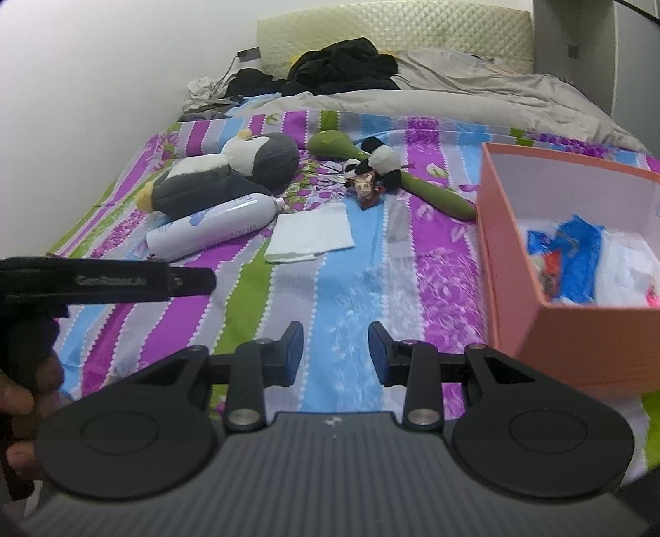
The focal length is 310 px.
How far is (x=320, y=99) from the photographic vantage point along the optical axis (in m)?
0.769

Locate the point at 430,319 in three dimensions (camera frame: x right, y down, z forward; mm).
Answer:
(98, 62, 299)

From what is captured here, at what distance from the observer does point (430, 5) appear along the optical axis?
1355 mm

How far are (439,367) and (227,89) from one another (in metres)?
2.106

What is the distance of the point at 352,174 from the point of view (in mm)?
521

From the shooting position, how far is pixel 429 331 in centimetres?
28.7

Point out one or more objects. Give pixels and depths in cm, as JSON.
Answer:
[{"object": "open pink box", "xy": [578, 343], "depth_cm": 14.3}, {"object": "small panda plush", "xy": [378, 161], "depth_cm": 49.6}, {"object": "folded white cloth", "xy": [309, 238], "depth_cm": 44.0}, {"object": "long green plush", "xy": [437, 192], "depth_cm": 46.2}, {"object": "white spray bottle", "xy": [215, 225], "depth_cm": 45.4}]

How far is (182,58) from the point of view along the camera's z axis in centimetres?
153.3

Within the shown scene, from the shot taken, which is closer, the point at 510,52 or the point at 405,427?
the point at 405,427

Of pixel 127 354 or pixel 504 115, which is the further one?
pixel 504 115

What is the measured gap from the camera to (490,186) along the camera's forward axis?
31.2 centimetres

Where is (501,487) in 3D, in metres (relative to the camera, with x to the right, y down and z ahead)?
(0.029, 0.040, 0.037)

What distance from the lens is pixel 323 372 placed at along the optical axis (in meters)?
0.271

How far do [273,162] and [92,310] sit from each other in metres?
0.408

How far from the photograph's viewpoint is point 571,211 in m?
0.370

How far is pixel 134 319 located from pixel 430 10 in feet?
6.956

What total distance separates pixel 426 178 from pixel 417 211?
11.0 centimetres

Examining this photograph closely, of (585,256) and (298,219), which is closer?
(585,256)
